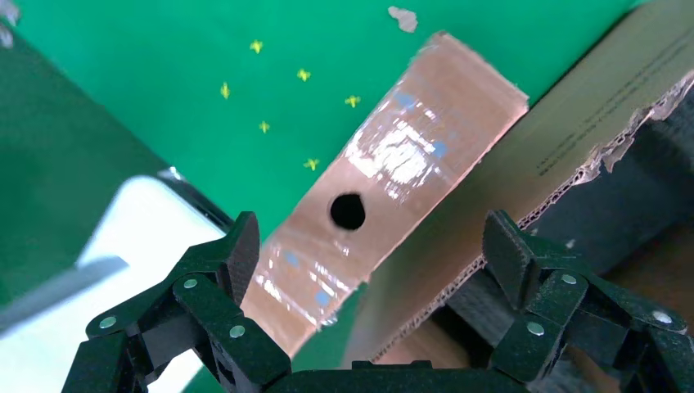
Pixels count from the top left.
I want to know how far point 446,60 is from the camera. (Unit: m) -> Roughly 0.145 metres.
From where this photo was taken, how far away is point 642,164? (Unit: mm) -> Point 642,164 sits about 364 millimetres away.
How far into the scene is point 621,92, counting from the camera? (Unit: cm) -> The camera is 21.6 centimetres from point 621,92.
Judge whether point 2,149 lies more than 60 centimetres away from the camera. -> Yes.
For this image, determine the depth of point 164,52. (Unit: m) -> Its depth is about 0.403 metres.
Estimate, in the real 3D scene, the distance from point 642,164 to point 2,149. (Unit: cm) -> It's about 150.3 centimetres.
